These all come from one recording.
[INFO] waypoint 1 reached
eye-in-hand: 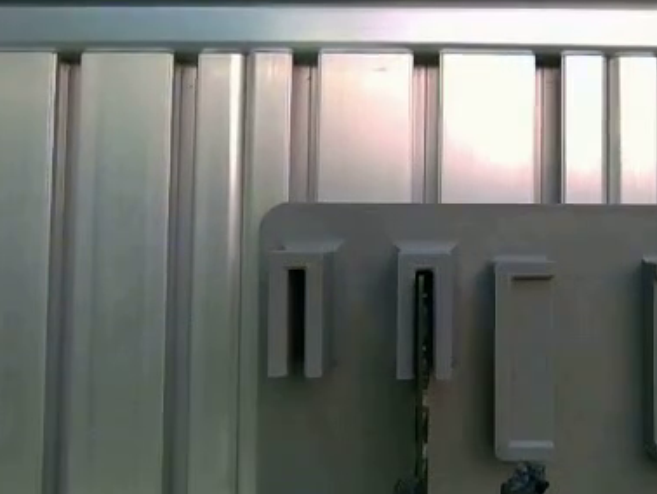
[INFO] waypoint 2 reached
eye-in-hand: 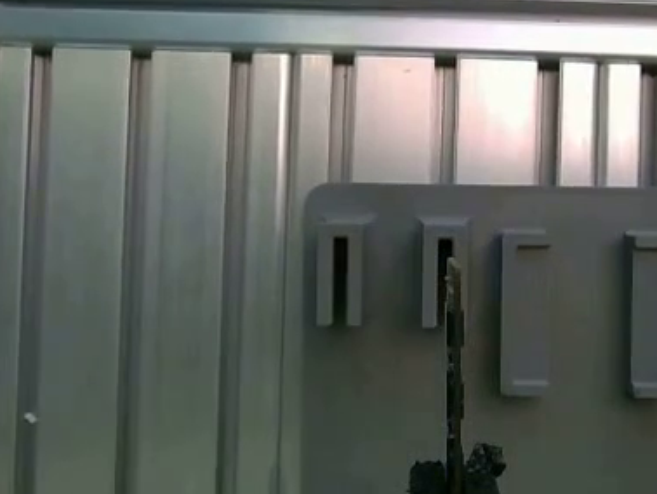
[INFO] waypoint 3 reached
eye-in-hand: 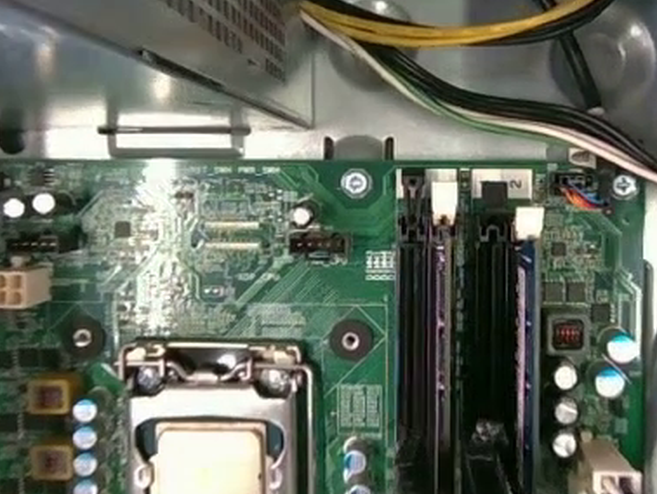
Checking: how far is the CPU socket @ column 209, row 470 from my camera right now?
7.7 in
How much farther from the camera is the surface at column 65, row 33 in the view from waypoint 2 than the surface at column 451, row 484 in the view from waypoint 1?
2.3 in
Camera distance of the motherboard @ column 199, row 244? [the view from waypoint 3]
7.7 in
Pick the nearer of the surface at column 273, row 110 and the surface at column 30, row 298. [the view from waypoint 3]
the surface at column 273, row 110
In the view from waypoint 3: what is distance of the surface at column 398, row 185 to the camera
7.1 in
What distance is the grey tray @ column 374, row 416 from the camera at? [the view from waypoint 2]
10.3 in
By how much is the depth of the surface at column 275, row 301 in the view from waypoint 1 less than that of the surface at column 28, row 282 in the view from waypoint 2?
3.2 in
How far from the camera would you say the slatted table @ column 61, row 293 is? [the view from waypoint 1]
9.3 in
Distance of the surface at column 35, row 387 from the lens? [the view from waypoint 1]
9.3 in
